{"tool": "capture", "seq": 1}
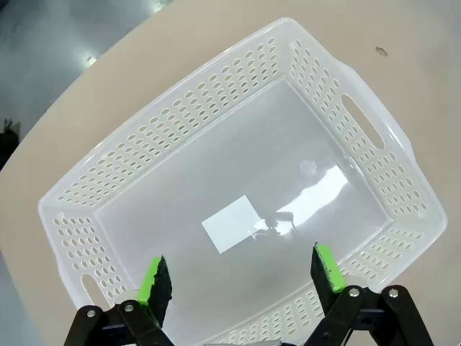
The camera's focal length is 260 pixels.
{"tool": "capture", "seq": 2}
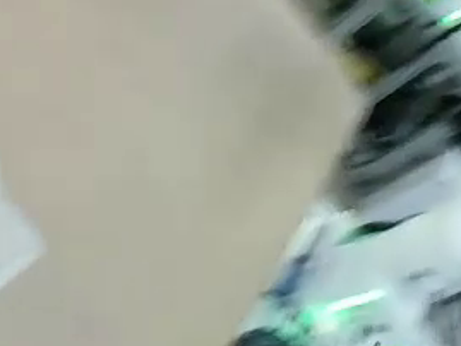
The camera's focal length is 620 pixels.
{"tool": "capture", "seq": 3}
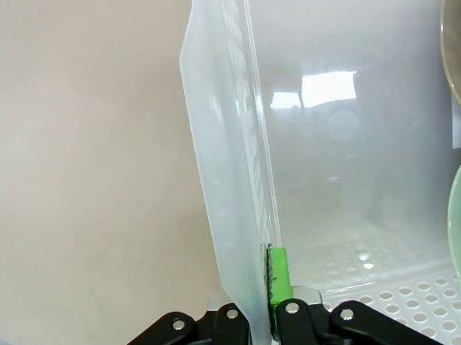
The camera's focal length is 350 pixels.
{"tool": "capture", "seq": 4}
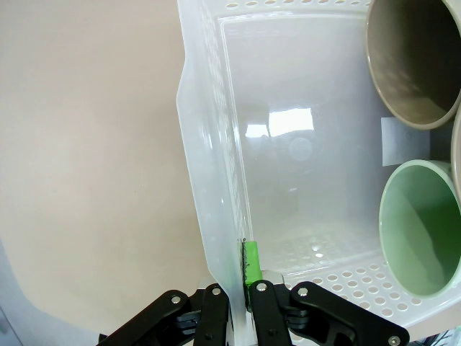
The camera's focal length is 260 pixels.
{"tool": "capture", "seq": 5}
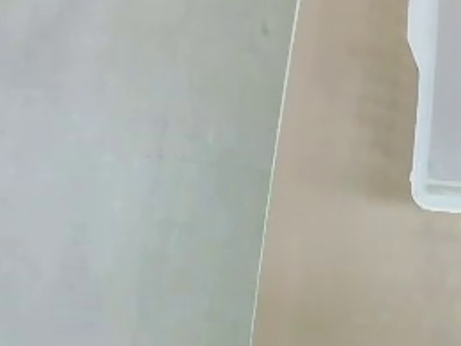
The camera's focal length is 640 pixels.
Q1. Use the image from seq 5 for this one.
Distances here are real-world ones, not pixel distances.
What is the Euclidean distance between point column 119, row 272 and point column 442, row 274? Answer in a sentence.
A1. The vector from point column 119, row 272 to point column 442, row 274 has a length of 0.982m.

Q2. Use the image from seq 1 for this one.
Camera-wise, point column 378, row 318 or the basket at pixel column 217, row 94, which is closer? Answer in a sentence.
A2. For point column 378, row 318 versus the basket at pixel column 217, row 94, closer to the camera is point column 378, row 318.

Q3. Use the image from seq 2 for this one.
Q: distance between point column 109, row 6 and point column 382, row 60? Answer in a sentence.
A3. In the real scene, point column 109, row 6 and point column 382, row 60 are separated by 1.788m, point to point.

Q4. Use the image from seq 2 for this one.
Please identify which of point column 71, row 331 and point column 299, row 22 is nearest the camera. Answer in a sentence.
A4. Between point column 71, row 331 and point column 299, row 22, the lens is nearest to point column 71, row 331.

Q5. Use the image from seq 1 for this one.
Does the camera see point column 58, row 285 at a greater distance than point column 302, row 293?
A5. Yes.

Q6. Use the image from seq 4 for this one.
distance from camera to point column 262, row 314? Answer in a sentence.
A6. Point column 262, row 314 appears at a camera distance of 0.083m.

